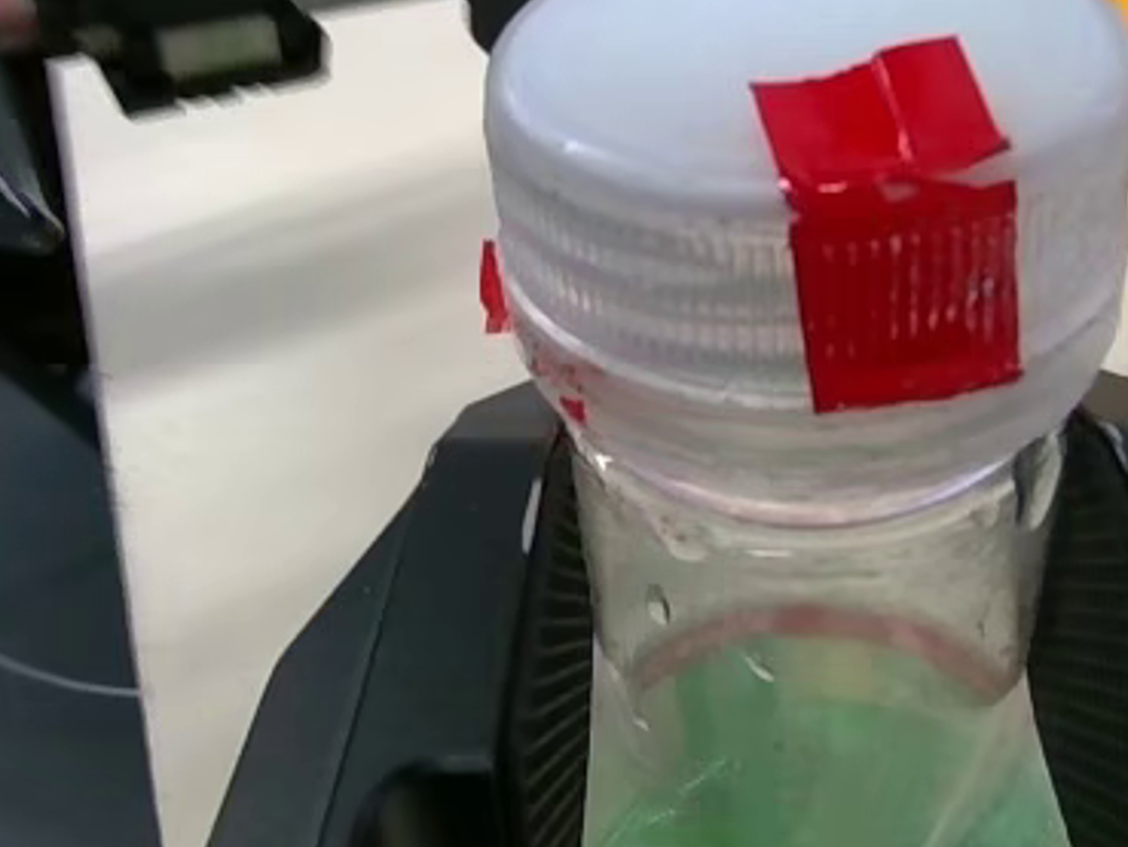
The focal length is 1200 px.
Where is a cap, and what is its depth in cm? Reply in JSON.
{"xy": [814, 194], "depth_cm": 5.7}
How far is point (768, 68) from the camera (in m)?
0.066
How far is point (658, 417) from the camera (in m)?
0.066
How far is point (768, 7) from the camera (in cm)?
7.2
